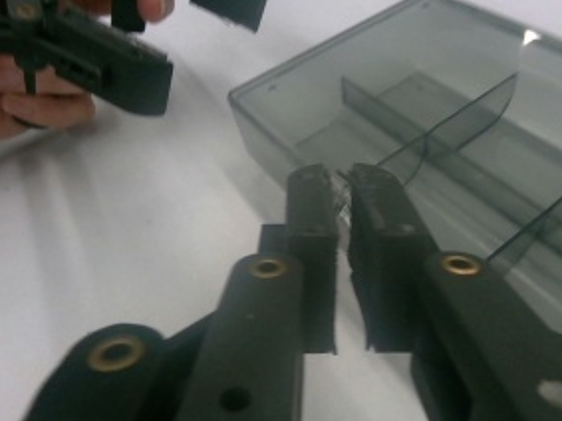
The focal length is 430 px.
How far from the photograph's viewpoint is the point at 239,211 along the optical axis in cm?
21.1

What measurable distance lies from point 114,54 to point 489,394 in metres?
0.140

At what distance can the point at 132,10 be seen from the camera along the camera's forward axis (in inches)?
8.51

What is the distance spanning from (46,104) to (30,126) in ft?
0.101

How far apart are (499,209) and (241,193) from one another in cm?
12.0

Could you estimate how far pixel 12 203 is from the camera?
0.246m

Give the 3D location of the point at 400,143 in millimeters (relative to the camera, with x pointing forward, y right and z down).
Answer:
(206, 58, -32)

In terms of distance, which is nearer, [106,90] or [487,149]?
[106,90]

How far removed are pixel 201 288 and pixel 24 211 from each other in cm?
12.1

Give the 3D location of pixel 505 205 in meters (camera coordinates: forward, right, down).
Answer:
(0.178, 0.096, -0.002)

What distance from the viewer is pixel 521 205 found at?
0.178m

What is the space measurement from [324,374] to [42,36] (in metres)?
0.150

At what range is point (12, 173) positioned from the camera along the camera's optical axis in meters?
0.262

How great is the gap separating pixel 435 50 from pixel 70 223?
21.8 centimetres

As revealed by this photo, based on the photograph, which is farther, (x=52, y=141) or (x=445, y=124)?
(x=52, y=141)

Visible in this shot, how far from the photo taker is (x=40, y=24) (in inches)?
5.71

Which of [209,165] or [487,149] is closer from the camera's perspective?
[487,149]

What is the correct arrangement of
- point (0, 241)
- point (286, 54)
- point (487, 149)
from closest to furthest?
point (487, 149)
point (0, 241)
point (286, 54)

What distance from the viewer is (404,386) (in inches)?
5.79

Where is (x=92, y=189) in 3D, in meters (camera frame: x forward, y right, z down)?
(0.241, -0.102, -0.011)

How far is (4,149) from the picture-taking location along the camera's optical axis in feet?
0.914

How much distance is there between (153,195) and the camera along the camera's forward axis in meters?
0.229

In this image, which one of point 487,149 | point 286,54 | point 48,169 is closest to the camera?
point 487,149
